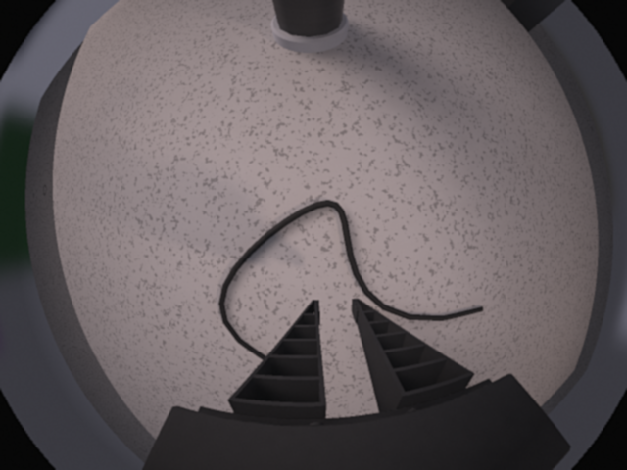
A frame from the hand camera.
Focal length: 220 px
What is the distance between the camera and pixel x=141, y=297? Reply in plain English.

Estimated at 20.7 centimetres.

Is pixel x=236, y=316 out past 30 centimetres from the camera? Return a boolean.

False

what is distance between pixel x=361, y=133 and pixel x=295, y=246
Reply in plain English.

It comes to 12.3 centimetres.

